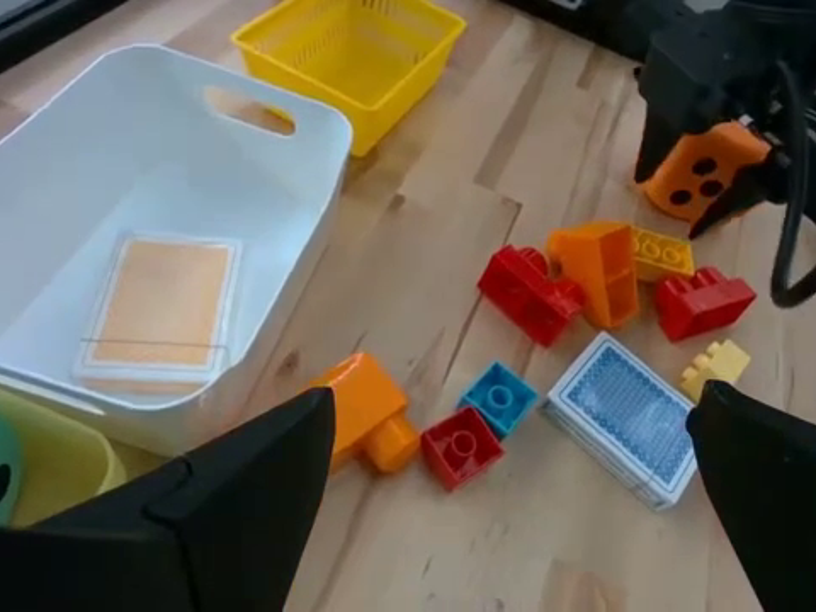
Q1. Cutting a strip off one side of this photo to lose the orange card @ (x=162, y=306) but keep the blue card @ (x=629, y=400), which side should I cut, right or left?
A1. left

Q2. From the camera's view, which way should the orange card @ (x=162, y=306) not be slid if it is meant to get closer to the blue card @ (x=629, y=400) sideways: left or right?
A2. left

